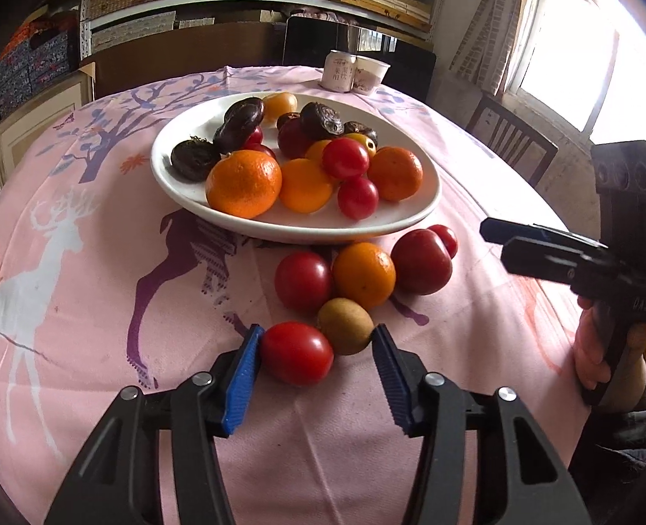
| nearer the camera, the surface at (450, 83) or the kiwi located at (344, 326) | the kiwi located at (344, 326) |
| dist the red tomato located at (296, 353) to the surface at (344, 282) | 0.048 metres |
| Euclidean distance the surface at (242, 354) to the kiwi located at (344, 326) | 0.048 metres |
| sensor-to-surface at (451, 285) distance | 0.173 metres |
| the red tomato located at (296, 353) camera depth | 0.100 metres |
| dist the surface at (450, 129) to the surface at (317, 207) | 0.419 metres |
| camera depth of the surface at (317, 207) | 0.166 metres |
